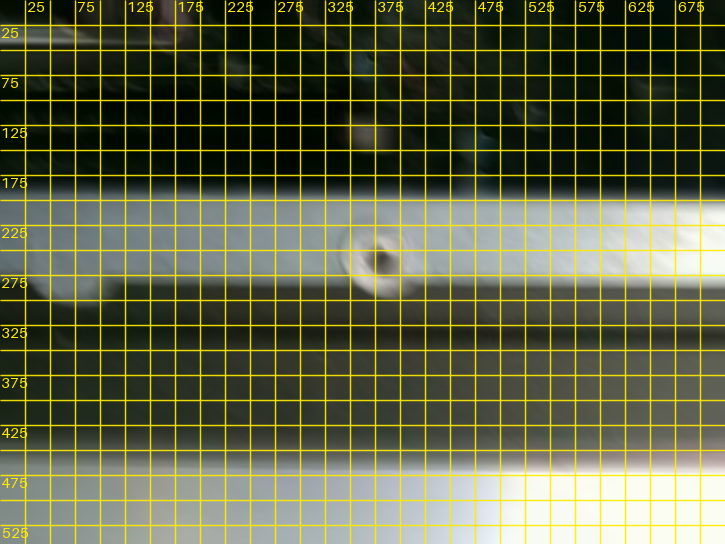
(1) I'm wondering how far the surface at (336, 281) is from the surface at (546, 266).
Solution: 1.6 cm.
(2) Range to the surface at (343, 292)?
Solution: 6.3 cm.
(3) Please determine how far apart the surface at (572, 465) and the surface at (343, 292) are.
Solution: 19.0 cm.
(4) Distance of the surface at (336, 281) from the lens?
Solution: 6.3 cm.
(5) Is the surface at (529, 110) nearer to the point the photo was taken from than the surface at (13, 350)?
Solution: No.
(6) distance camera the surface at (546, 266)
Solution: 6.4 cm.
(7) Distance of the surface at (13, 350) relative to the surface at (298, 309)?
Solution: 2.1 cm.
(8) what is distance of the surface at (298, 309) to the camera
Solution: 6.3 cm.
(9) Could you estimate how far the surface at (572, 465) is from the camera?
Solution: 23.6 cm.
